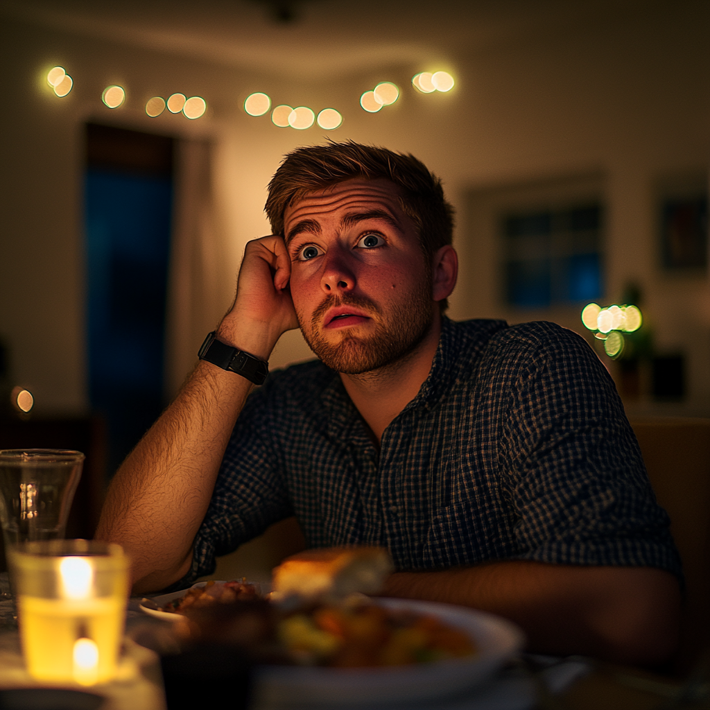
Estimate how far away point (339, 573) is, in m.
0.643
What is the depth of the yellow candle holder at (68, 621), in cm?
62.1
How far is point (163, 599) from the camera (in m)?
0.910
